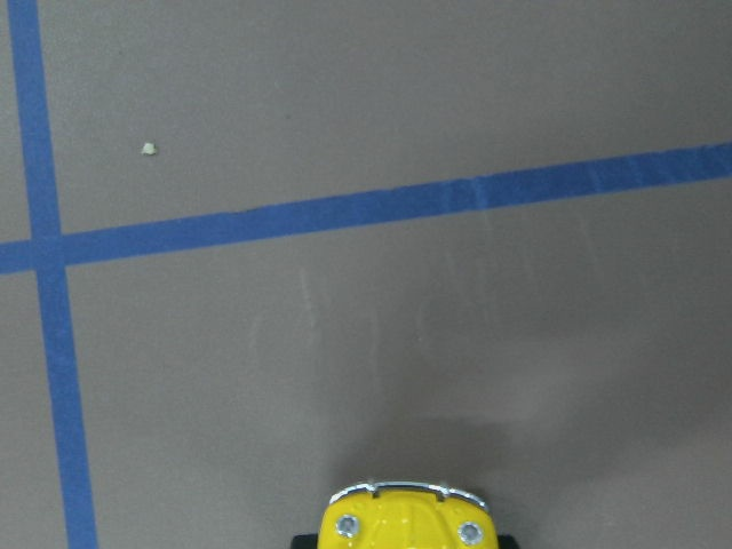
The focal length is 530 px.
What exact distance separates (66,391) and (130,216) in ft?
0.201

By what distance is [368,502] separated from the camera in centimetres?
13.9

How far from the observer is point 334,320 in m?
0.167

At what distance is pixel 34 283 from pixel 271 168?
8.8 centimetres

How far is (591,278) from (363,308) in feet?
0.230

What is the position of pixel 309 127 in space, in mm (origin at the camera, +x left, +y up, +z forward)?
(18, 47, 169)

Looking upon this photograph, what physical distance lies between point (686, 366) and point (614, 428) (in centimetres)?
2.8

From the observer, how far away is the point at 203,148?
172 mm

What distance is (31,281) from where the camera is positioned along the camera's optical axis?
0.576ft

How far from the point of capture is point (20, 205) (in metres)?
0.177

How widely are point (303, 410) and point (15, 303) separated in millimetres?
103

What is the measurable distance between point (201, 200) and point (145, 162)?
0.023 meters

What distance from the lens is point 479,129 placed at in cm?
16.4

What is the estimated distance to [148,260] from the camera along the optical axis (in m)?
0.172

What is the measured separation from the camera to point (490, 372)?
163 millimetres

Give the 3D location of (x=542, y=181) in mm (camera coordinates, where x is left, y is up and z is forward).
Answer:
(-54, 29, 162)

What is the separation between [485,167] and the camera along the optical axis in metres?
0.164

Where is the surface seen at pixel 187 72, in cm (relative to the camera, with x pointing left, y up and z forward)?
(5.8, 6.6, 17.2)
